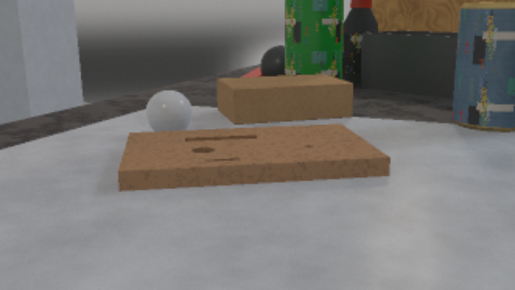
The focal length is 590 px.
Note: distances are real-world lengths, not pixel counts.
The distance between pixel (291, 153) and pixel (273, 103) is 0.174 meters.
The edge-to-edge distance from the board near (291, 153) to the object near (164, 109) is 0.021 meters.
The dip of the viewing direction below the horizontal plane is 13°.
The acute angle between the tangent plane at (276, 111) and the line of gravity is 0°.
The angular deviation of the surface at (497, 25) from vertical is 0°.
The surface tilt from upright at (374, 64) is 0°.
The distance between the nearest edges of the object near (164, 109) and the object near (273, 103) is 0.051 meters.
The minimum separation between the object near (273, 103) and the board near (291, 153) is 0.077 meters.
